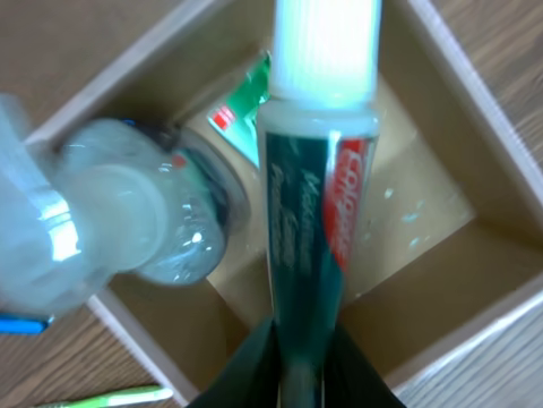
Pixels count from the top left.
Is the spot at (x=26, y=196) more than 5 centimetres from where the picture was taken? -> Yes
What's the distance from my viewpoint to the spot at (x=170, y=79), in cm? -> 18.9 centimetres
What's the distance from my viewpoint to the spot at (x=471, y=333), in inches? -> 6.2 inches
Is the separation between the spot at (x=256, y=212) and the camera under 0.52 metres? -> Yes
